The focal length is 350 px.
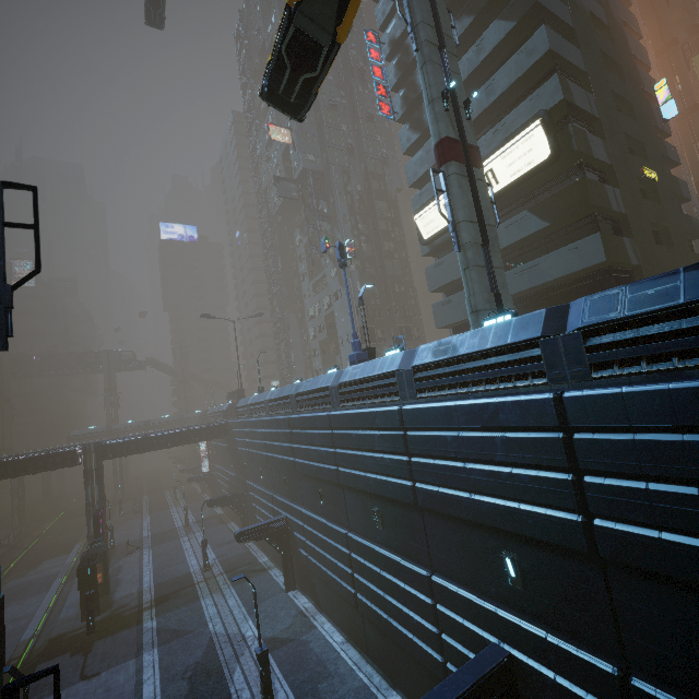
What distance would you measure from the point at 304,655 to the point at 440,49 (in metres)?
29.4

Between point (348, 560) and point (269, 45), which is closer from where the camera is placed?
point (348, 560)

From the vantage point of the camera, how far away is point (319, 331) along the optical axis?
5078cm

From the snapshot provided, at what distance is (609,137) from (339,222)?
2887cm

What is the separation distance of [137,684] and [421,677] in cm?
1478

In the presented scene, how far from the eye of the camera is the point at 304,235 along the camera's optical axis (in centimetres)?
5278

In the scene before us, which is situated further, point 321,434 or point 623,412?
point 321,434

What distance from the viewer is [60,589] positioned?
107 feet

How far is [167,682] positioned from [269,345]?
60.7 meters

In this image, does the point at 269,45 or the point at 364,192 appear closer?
the point at 364,192

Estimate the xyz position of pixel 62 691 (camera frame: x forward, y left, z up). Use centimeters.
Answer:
(1802, 1478, -1765)

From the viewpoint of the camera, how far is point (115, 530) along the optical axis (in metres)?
46.4

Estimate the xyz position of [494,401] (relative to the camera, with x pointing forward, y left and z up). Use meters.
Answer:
(9.67, -4.00, -1.44)

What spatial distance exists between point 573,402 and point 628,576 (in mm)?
3726

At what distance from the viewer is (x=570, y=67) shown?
20141 mm

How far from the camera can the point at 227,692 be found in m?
16.2

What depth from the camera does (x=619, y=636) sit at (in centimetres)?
770

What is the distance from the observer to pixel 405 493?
13266mm

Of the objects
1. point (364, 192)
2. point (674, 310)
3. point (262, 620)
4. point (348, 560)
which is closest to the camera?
point (674, 310)

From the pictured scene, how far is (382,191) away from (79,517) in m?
75.5

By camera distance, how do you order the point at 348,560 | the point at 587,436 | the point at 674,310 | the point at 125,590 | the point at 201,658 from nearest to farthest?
1. the point at 674,310
2. the point at 587,436
3. the point at 348,560
4. the point at 201,658
5. the point at 125,590

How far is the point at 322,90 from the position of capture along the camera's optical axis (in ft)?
154

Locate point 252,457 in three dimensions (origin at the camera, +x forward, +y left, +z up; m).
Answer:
(31.89, 8.82, -9.82)
